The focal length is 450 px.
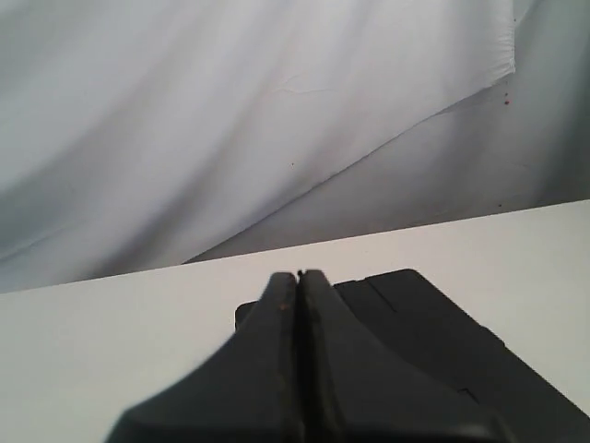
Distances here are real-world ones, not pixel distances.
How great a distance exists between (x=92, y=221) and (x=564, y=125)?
3.464 ft

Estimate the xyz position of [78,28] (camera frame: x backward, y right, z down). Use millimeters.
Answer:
(-770, -360, -290)

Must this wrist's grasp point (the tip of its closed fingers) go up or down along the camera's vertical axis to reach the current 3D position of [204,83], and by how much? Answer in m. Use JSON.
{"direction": "up", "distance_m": 0.252}

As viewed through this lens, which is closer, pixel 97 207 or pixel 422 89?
pixel 97 207

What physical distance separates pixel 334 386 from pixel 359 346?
15 mm

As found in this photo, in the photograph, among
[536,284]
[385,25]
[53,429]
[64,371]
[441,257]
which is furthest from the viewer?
[385,25]

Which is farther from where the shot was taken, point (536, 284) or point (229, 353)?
point (536, 284)

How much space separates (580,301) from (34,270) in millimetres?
888

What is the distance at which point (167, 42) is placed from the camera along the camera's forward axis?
81.5 cm

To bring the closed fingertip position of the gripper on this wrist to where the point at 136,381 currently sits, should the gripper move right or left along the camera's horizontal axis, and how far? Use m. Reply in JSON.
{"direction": "left", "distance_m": 0.162}

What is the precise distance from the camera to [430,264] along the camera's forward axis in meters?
0.637

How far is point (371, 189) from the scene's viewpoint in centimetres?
102.9

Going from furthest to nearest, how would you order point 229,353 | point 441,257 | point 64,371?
point 441,257, point 64,371, point 229,353

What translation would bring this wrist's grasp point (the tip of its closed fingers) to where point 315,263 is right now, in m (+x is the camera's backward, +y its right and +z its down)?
(-0.552, 0.032, 0.061)

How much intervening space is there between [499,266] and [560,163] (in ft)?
2.089

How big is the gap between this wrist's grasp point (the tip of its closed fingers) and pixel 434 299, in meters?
0.379

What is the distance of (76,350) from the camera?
532 mm

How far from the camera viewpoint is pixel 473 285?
57.7cm

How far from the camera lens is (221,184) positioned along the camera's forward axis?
0.936 m

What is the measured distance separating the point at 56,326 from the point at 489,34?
0.949m

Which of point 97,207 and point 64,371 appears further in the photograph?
point 97,207

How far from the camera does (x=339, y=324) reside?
3.41 inches

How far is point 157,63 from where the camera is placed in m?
0.818

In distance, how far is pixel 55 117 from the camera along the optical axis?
2.601ft

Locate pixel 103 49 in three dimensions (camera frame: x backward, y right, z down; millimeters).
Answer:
(-787, -326, -261)

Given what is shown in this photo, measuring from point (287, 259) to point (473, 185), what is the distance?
1.979ft

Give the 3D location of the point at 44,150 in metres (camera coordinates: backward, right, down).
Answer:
(-0.803, -0.436, -0.088)
